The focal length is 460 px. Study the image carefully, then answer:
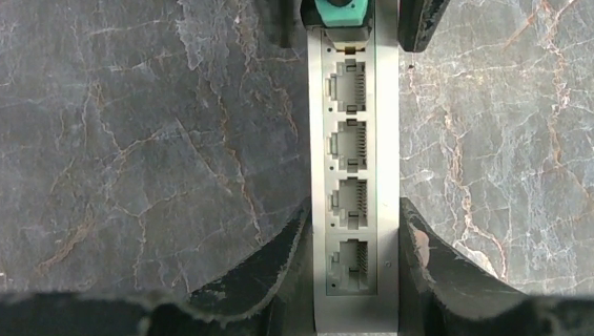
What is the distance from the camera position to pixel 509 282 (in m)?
0.19

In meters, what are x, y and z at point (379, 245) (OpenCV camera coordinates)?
(0.021, 0.020, 0.115)

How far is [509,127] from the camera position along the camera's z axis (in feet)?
0.61

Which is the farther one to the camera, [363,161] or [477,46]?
[477,46]

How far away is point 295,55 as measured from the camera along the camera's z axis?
7.26 inches

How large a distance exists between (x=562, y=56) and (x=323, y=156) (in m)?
0.14

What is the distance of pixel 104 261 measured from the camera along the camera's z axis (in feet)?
0.61

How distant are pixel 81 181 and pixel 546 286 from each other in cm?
19.5

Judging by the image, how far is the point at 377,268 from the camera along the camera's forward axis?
0.12 meters

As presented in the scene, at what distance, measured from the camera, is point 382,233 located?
4.51 inches

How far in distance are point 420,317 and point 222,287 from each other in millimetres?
34

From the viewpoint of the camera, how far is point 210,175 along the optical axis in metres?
0.19

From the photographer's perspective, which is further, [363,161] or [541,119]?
[541,119]

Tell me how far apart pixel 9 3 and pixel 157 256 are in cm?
11.0

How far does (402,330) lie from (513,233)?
0.10m

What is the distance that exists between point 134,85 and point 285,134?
61 mm

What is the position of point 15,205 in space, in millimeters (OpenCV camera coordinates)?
(-104, 14, 186)

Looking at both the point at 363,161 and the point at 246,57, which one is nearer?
the point at 363,161

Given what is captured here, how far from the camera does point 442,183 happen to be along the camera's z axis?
0.609ft

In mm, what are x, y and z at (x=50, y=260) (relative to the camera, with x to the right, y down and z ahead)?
(-91, 35, 187)

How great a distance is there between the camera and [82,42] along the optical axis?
0.18m
